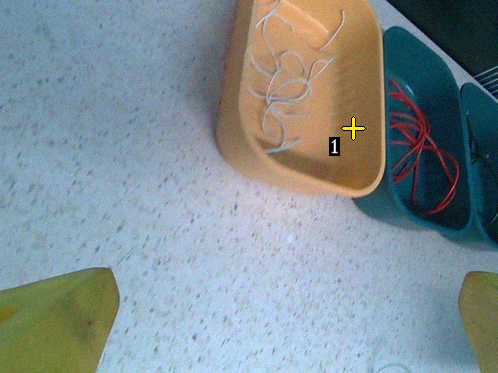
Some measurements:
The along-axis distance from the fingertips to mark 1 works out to 282mm.
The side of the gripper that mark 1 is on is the right.
